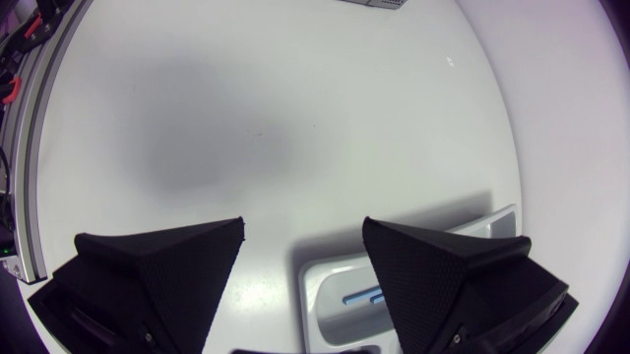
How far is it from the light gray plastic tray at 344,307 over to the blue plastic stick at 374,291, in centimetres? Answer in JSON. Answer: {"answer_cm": 3.5}
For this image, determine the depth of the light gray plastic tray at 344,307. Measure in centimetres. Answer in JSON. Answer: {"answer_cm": 18.5}
